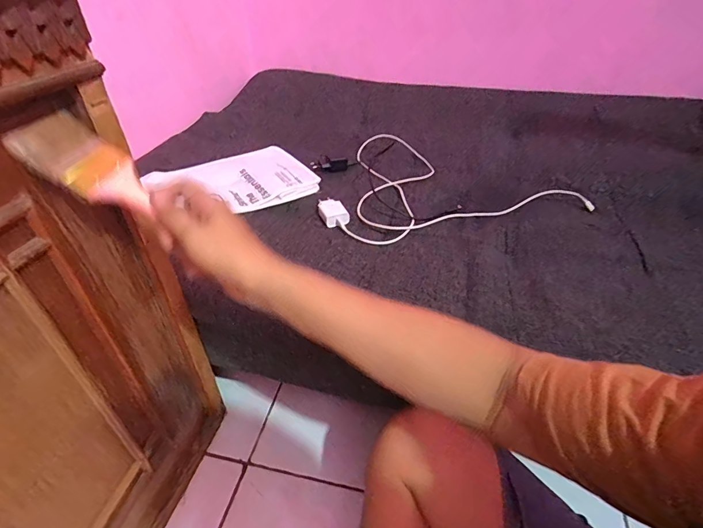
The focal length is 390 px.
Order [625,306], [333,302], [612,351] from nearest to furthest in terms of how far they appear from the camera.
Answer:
[333,302], [612,351], [625,306]

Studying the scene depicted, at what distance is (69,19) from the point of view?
0.35 metres

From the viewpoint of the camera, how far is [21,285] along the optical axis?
348mm

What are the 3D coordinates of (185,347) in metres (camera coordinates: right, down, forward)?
(-0.256, 0.128, 0.605)

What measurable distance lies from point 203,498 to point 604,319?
671 millimetres

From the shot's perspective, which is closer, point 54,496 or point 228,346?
point 54,496

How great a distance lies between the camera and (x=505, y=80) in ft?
3.74

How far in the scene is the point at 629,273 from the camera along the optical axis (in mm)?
606

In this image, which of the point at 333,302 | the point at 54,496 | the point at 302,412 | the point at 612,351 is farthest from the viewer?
the point at 302,412

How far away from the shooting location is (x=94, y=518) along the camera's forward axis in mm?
476

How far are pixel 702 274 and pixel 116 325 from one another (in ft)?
2.72

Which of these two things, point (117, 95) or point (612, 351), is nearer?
point (612, 351)

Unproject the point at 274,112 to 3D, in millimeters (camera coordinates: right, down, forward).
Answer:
(-207, -407, 1055)

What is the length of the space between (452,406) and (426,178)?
1.800 feet

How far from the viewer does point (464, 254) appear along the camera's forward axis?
635 millimetres

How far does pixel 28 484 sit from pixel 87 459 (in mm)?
72

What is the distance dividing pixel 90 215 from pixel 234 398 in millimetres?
491

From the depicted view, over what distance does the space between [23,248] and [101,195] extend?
3.11 inches

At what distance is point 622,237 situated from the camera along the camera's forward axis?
69.4 cm

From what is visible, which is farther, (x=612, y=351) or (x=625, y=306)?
(x=625, y=306)

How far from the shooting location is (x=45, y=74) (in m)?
0.34

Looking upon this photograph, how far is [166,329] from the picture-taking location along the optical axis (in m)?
0.56

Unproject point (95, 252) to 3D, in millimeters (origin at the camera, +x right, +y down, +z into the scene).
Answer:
(-280, -12, 431)
